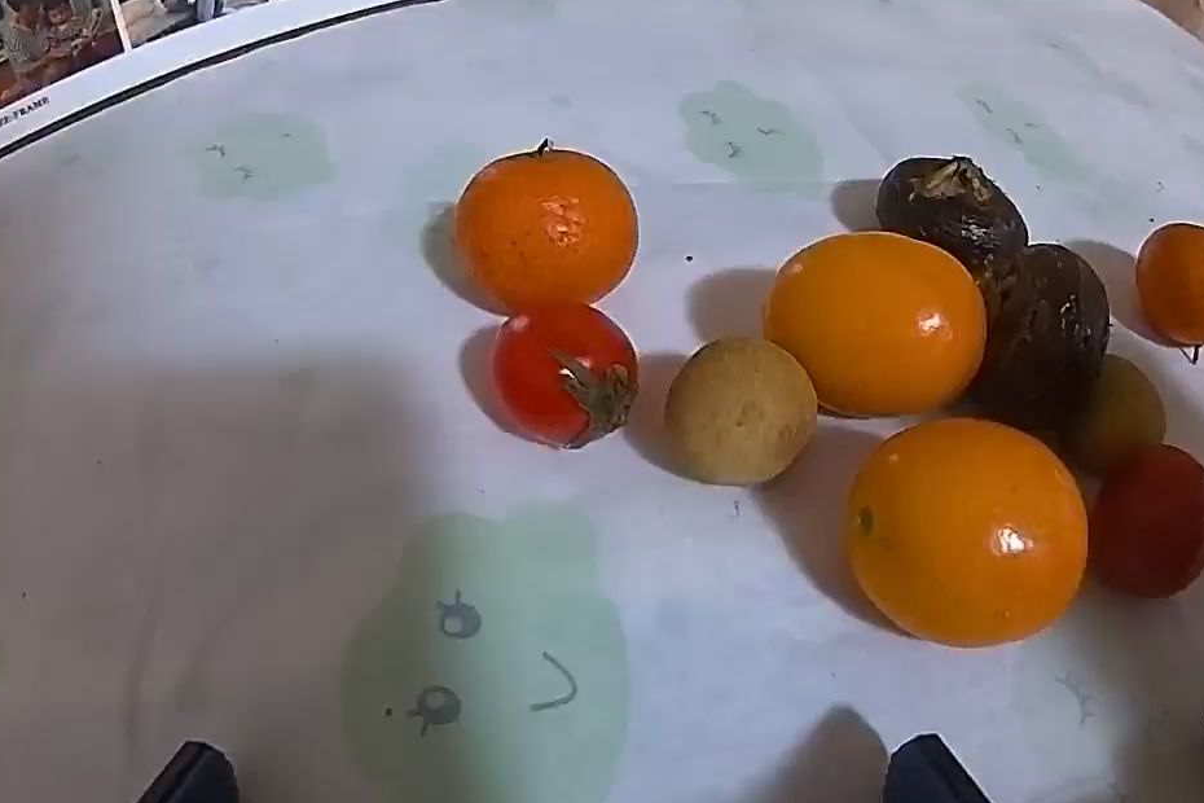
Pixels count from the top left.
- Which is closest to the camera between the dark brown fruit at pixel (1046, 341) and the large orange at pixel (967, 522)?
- The large orange
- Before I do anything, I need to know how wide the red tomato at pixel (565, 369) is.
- Roughly 25mm
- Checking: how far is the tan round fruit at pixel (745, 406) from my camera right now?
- Roughly 130mm
